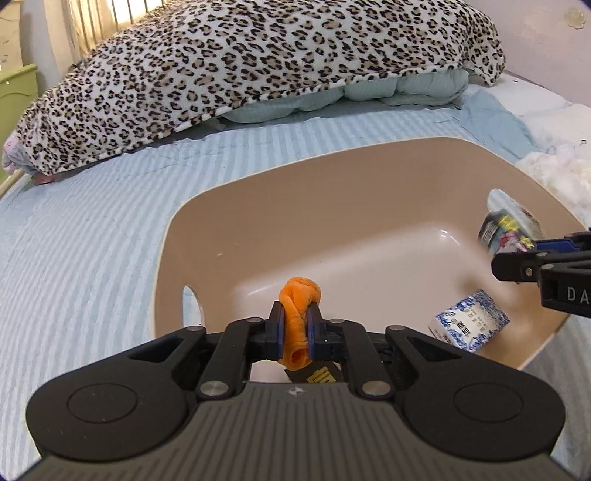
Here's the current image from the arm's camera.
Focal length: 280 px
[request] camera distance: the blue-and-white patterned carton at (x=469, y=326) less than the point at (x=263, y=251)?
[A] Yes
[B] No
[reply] A
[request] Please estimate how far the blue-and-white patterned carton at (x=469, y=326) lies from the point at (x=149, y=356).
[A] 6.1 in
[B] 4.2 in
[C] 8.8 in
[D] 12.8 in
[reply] C
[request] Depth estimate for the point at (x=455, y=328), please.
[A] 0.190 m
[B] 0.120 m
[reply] A
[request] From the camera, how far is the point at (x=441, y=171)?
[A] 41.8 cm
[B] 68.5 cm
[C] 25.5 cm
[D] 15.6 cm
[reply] C
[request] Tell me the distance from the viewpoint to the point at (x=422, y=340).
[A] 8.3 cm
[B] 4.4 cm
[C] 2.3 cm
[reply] A
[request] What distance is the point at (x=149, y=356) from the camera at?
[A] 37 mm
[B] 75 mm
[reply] B
